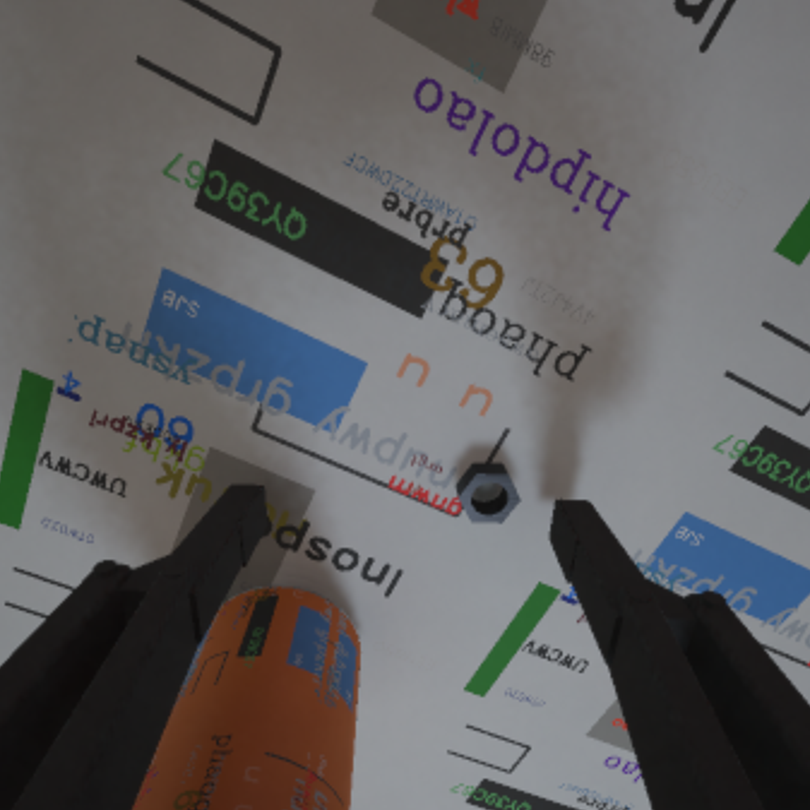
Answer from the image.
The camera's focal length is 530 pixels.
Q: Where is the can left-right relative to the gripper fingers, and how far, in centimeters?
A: 3 cm to the left.
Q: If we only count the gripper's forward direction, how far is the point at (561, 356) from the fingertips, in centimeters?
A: Approx. 1 cm.
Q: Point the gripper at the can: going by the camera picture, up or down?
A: Down.
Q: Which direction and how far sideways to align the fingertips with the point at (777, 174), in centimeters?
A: 9 cm to the right.
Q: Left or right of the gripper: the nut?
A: Right.
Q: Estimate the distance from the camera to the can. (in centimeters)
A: Approx. 12 cm.
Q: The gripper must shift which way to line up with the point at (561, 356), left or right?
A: Right.
